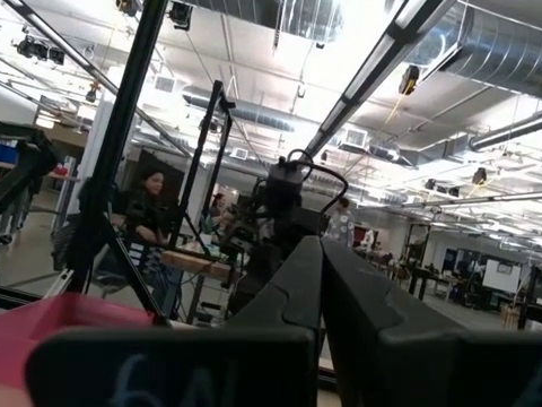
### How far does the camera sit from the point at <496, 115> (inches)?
About 151.4 inches.

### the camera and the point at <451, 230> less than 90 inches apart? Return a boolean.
False

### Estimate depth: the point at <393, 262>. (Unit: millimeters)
Its depth is about 5109 millimeters.

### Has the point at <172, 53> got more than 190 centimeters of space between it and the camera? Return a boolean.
True

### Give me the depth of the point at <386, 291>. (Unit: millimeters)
I'd estimate 73 millimeters.

